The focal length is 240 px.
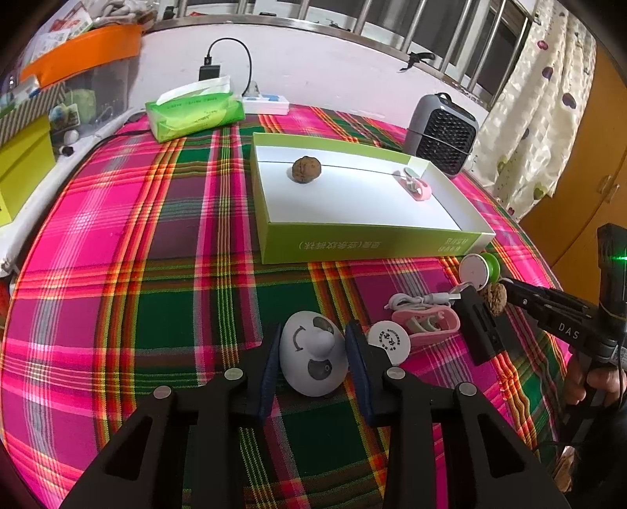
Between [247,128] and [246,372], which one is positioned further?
[247,128]

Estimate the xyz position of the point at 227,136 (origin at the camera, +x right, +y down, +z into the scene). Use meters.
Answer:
(-0.114, -0.173, 0.275)

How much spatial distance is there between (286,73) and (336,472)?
0.651 meters

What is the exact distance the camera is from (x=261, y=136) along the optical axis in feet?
0.709

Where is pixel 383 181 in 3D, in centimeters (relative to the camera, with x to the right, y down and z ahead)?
(8.6, -10.5, 27.6)

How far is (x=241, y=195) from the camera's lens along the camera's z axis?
7.85 inches

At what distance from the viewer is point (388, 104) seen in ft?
1.726

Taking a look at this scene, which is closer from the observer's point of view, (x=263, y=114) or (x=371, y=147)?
(x=371, y=147)

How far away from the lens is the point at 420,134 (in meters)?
0.299

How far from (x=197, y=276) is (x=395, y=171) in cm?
27.2

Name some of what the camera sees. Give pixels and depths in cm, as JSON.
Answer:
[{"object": "pink clip", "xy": [415, 184], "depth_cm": 26.2}, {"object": "pink-and-green plaid tablecloth", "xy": [157, 274], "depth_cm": 13.3}, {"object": "shallow green-walled white tray", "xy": [353, 243], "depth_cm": 16.0}, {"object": "round white printed disc", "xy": [388, 339], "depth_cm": 12.2}]

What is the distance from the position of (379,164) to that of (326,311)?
21.8 centimetres

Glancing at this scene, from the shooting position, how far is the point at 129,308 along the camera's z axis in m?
0.113

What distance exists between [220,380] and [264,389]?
15 mm

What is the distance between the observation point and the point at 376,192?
253mm

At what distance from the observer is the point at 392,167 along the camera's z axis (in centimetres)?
28.5

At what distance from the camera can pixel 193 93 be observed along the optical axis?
24.3 cm

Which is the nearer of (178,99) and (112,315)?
(112,315)
